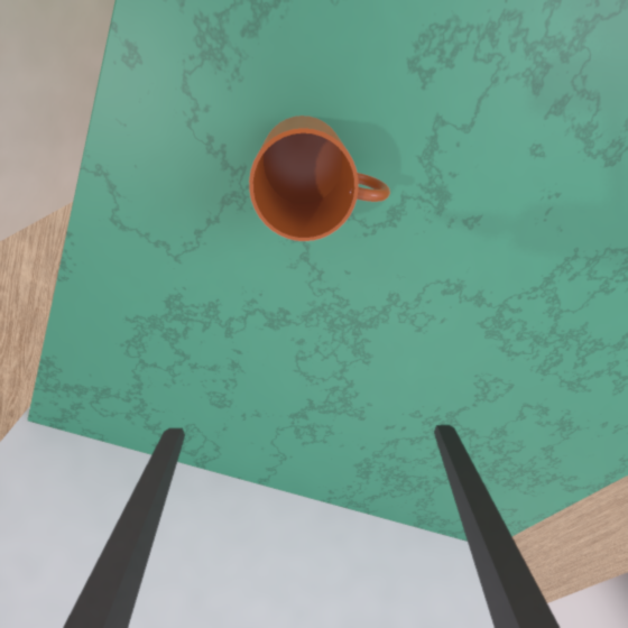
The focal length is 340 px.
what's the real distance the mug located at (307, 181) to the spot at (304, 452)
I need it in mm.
479 mm
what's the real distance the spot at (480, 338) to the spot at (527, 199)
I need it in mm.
197 mm
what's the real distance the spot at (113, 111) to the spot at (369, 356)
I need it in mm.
410 mm
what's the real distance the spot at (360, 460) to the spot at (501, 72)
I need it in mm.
608 mm
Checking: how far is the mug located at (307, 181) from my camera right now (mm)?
The mug located at (307, 181) sits about 359 mm away.
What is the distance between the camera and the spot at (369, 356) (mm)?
The camera is 505 mm from the spot at (369, 356).
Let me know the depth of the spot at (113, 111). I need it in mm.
Roughly 322 mm.
